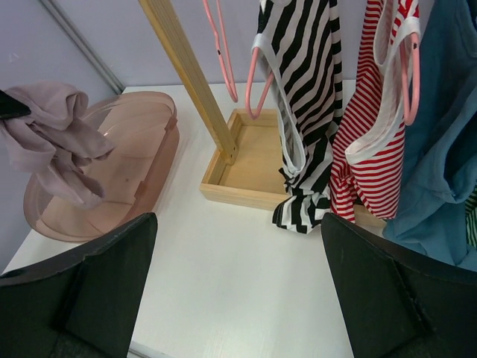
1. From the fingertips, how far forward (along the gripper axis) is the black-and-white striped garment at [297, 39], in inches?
Roughly 9.7 inches.
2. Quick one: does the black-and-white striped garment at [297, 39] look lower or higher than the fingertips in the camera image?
The black-and-white striped garment at [297, 39] is higher in the camera image.
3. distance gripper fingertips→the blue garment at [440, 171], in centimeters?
The gap is 26.8 centimeters.
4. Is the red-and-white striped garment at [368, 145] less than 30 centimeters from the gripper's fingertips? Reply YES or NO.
YES
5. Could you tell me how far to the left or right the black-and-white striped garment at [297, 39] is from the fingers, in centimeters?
Something like 6.4 centimeters right.
